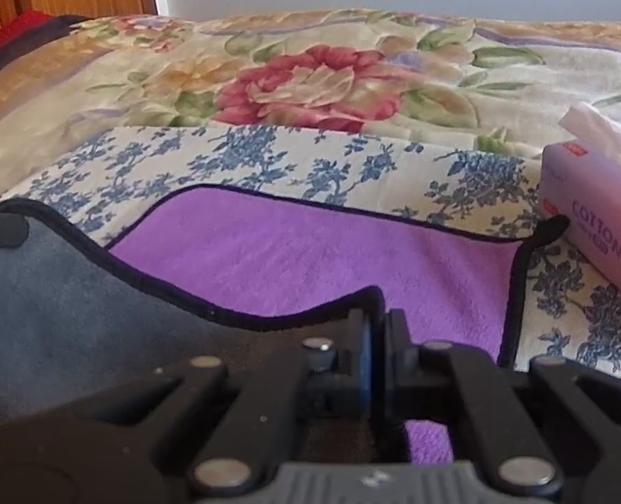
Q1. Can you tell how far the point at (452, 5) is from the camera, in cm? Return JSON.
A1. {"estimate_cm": 141.6}

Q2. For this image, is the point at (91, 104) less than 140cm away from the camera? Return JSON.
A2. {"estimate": true}

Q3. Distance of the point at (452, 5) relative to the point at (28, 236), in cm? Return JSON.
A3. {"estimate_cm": 150.4}

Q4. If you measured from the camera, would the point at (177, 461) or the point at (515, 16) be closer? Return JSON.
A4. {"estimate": "point at (177, 461)"}

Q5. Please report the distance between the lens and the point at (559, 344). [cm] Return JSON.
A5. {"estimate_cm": 24.9}

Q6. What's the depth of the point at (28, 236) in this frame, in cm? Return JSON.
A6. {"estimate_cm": 24.6}

